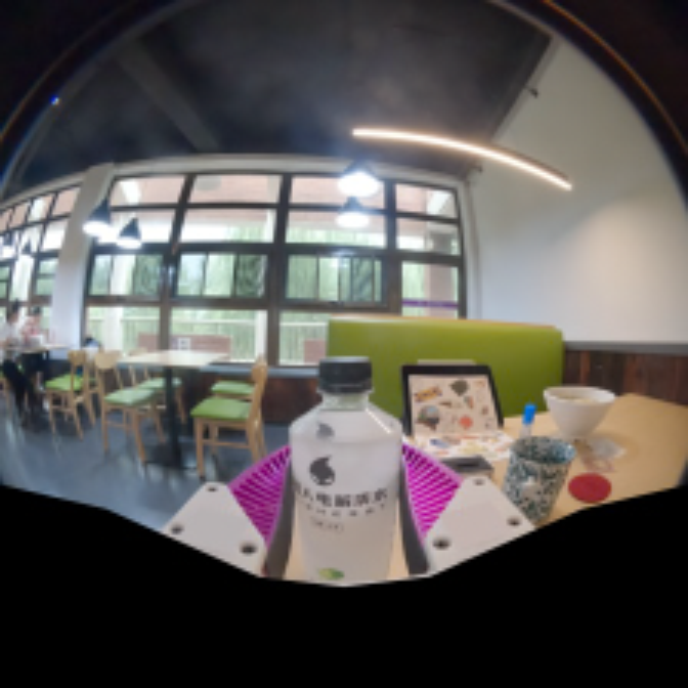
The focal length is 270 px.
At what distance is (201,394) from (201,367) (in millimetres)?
1158

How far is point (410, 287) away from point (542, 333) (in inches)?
81.83

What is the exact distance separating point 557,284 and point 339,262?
2332mm

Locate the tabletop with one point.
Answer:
(637, 449)

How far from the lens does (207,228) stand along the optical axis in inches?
107.97

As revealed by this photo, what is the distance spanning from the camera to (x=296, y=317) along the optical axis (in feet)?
9.882

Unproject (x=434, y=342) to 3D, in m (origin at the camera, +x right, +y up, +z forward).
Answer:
(0.405, 0.000, 1.180)

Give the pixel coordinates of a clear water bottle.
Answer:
(345, 468)

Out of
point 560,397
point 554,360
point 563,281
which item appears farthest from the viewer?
point 563,281

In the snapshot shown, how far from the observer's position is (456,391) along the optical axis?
1.973ft

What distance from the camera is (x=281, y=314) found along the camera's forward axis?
2.983 metres

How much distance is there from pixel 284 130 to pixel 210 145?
967 millimetres

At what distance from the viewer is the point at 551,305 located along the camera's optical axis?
158.4cm

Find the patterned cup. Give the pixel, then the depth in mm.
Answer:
(539, 471), 192 mm

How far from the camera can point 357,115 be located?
2060mm

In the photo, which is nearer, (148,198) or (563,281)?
(563,281)

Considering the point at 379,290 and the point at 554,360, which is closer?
the point at 554,360

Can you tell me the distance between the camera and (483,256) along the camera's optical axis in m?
2.727

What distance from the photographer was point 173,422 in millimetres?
1672

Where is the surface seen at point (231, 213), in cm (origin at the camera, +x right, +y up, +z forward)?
(-139.5, 158.2, 280.4)
